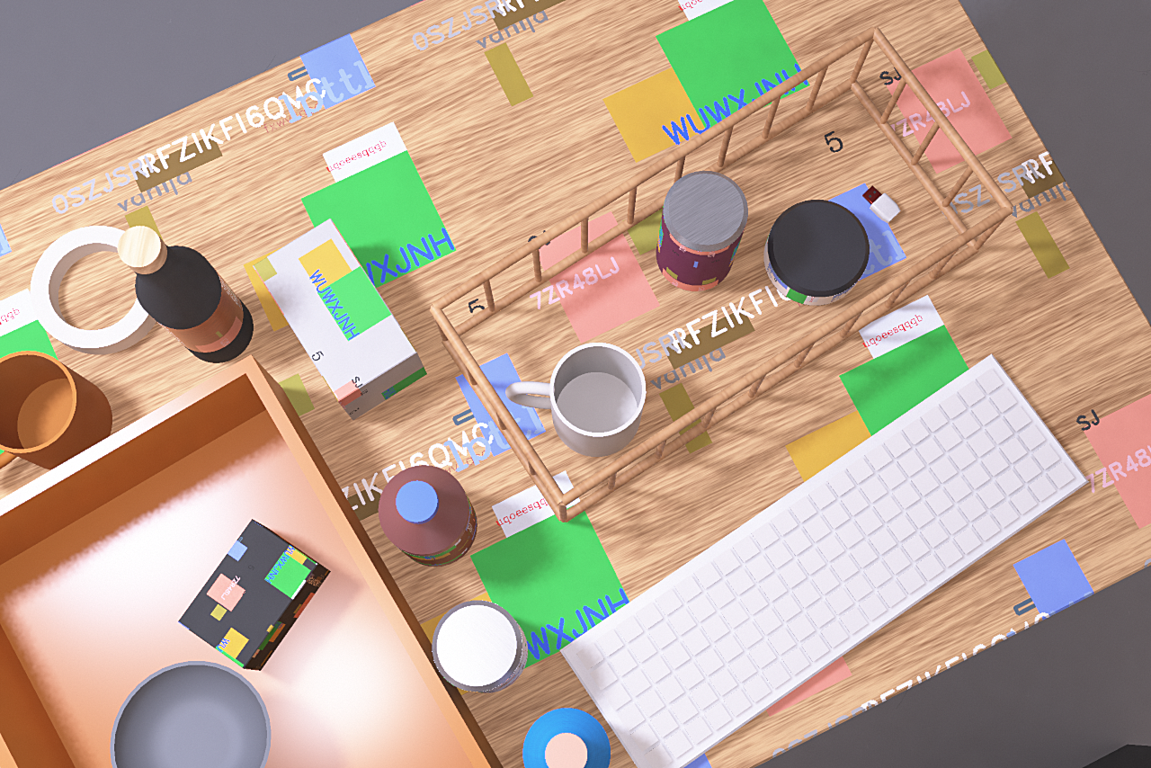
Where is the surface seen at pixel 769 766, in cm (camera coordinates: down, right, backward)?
(46.8, 23.7, -182.4)

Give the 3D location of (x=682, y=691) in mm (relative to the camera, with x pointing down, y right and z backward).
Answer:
(243, 84, -1179)

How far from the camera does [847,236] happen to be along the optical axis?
123.9 cm

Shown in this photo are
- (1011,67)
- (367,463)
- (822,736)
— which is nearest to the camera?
(367,463)

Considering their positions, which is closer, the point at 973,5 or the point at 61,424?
the point at 61,424

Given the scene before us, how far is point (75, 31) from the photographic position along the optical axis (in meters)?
2.032

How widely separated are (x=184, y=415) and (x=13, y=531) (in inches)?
6.54

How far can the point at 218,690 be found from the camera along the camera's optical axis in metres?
1.123

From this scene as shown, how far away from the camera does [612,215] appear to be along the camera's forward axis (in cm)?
128.0

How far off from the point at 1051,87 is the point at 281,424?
1312 millimetres

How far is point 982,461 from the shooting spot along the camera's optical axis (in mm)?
1217

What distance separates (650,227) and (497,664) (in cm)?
40.9

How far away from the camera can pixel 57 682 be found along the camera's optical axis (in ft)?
3.924

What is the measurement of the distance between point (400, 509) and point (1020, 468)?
509 mm

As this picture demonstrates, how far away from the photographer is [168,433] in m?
1.156

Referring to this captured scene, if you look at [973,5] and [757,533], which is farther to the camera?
[973,5]

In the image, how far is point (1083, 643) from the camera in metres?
1.854
